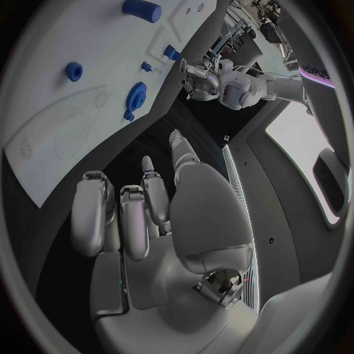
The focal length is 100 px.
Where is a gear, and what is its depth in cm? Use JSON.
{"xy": [135, 96], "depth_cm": 17.8}
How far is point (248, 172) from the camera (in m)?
1.83
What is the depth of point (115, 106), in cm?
15.4
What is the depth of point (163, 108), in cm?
56.2
